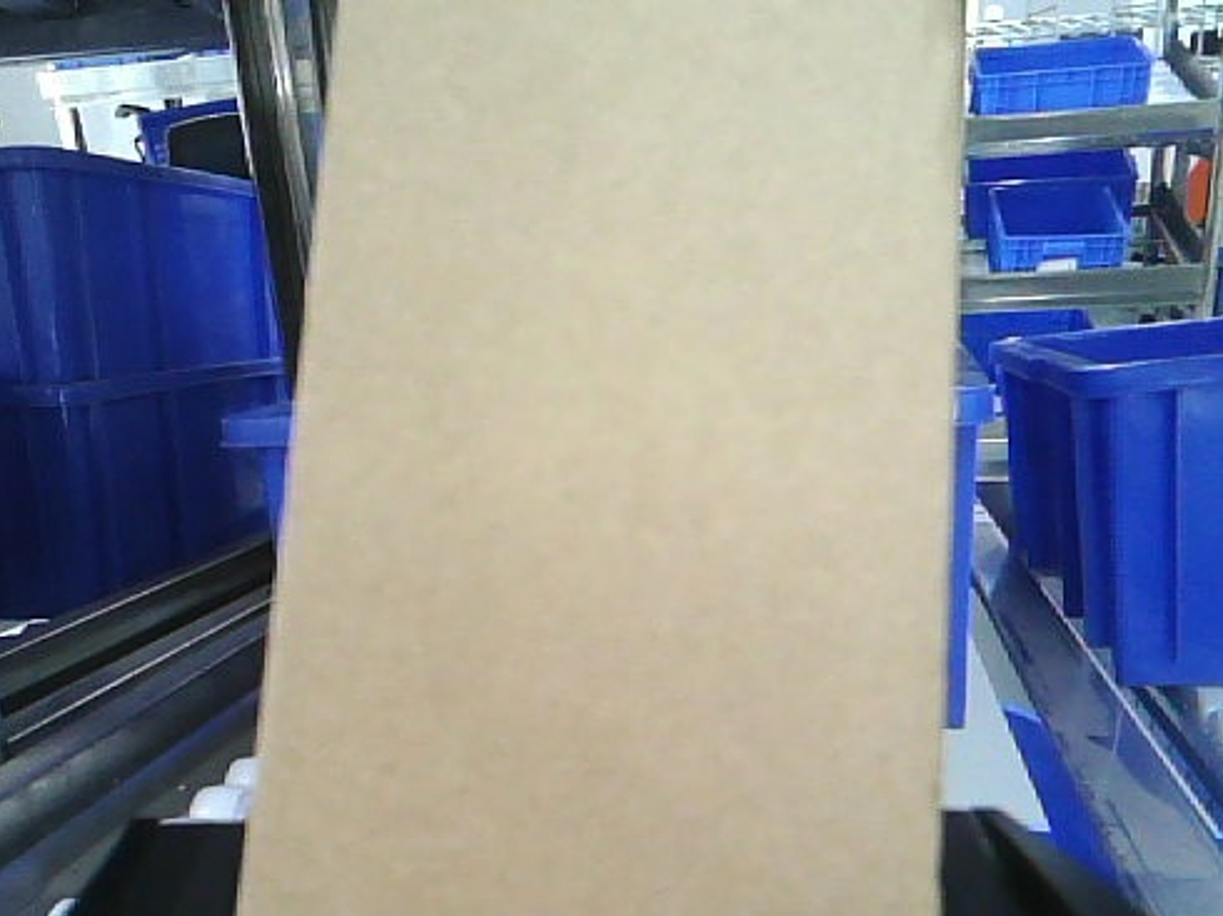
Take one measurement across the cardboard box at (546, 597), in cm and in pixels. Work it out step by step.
True size: about 4.5 cm
Edges: (277, 590), (945, 609)
Size in pixels = sqrt((945 - 277)^2 + (609 - 590)^2) = 668 px
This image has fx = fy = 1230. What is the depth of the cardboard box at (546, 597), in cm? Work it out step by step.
Distance = focal length * true size / size in pixels = 1230 * 4.5 / 668 = 8.3 cm
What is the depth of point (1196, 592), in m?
0.625
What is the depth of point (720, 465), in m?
0.083
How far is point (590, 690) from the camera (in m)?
0.082
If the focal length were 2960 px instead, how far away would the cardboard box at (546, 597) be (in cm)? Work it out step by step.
Distance = focal length * true size / size in pixels = 2960 * 4.5 / 668 = 19.9 cm
